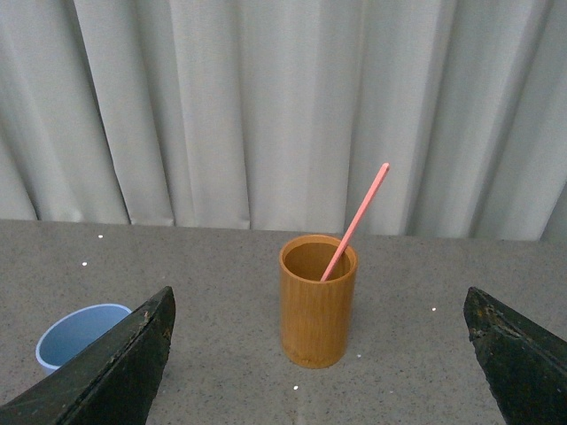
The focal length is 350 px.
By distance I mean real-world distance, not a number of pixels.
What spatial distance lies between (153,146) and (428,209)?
0.497 meters

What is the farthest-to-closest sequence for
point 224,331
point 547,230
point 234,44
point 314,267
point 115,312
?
point 547,230
point 234,44
point 224,331
point 314,267
point 115,312

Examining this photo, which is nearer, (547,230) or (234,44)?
(234,44)

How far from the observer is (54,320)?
0.456 m

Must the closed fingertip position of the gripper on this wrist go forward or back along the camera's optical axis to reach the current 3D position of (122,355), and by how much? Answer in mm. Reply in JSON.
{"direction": "back", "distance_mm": 28}

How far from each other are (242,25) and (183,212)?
1.074 feet

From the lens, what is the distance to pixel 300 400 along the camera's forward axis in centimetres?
36.4

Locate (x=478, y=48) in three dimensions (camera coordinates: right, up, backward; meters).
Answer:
(0.282, 0.244, -0.504)

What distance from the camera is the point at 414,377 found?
38.7cm

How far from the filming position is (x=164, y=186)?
24.29 inches

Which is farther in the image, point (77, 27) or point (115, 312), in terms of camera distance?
point (77, 27)

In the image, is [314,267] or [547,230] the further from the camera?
[547,230]

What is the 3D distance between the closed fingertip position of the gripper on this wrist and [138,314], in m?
0.046

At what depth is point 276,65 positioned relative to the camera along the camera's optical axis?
1.673 feet

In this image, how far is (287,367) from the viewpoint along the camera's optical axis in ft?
1.304

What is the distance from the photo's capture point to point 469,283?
51.8 centimetres

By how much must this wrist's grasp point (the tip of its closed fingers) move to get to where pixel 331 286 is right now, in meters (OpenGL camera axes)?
(0.037, -0.043, -0.233)

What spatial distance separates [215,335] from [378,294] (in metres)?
0.230

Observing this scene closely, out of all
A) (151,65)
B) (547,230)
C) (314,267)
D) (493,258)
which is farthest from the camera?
(547,230)

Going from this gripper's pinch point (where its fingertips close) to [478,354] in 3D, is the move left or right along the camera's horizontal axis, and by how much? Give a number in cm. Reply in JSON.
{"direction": "right", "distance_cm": 4.4}

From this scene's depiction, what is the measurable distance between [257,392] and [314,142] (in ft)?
1.171

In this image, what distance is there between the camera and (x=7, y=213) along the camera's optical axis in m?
0.669

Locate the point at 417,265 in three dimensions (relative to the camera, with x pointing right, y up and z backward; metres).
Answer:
(0.212, -0.077, -0.556)

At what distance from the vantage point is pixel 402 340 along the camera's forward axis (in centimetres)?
43.0

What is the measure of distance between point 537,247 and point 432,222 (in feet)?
0.563

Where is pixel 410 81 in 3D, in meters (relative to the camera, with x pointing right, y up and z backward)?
(0.184, 0.196, -0.510)

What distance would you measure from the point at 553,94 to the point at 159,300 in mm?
645
